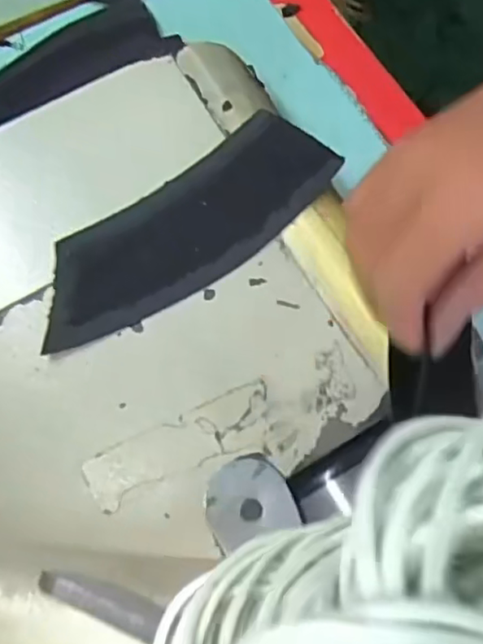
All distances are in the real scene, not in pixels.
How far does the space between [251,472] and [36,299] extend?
12.7 centimetres

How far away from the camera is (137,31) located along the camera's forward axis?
481mm

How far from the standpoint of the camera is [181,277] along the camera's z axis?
28.4cm

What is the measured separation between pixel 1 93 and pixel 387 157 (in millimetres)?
360

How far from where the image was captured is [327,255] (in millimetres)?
285

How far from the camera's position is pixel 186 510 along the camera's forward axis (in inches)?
10.12

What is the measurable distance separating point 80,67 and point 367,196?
13.08 inches

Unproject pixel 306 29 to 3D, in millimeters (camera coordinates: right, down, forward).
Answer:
(54, -244, 493)

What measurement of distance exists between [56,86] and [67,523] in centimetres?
35.1

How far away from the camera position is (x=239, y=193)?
0.293 meters

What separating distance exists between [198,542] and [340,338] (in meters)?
0.105

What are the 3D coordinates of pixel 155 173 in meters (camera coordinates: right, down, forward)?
(-0.053, -0.092, 0.372)

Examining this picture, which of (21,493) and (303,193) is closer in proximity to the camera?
(21,493)

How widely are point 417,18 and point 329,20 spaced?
1081 millimetres

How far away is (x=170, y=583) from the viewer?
0.248 m

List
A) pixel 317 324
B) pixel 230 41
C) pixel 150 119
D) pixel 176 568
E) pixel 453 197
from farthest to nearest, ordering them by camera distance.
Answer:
pixel 230 41 → pixel 150 119 → pixel 317 324 → pixel 176 568 → pixel 453 197

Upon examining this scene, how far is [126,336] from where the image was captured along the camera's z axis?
0.279m

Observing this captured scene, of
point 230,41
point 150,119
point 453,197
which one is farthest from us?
point 230,41

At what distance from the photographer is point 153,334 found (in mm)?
279

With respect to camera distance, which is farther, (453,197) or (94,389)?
(94,389)

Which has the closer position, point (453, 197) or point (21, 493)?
point (453, 197)

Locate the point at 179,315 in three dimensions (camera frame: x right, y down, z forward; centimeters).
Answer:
(-2.8, -0.3, 28.1)

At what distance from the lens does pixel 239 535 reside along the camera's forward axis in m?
0.251
